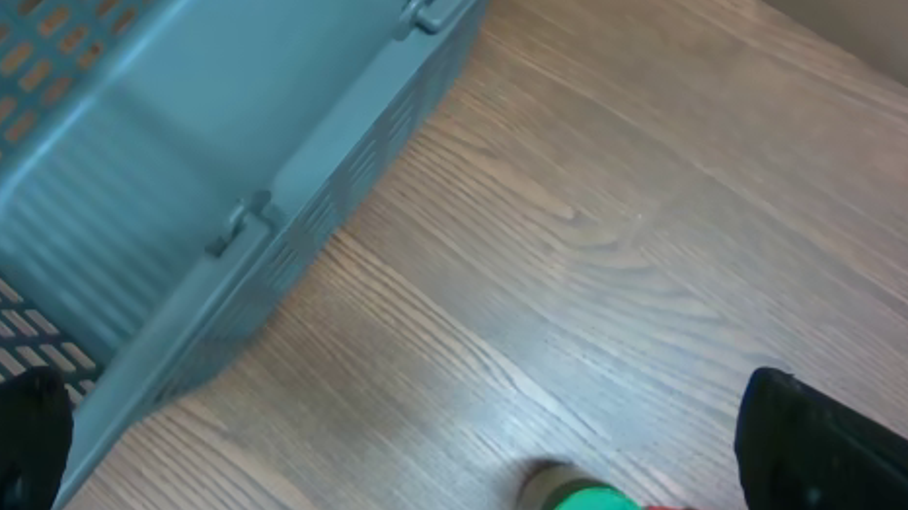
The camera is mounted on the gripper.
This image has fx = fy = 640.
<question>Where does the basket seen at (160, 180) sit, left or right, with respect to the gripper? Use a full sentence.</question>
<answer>To bring the tool in line with the basket seen at (160, 180), nudge it left.</answer>
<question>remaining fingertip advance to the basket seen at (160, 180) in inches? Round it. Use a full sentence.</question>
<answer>Along where the gripper points, the separation between its tips and the basket seen at (160, 180) is 14 inches.</answer>
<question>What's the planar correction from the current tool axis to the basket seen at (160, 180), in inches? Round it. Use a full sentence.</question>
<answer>To line the gripper up with the basket seen at (160, 180) in its own frame, it should move 7 inches left and 6 inches down.</answer>
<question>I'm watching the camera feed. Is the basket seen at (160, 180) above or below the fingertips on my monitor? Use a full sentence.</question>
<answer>The basket seen at (160, 180) appears above the fingertips in the picture.</answer>
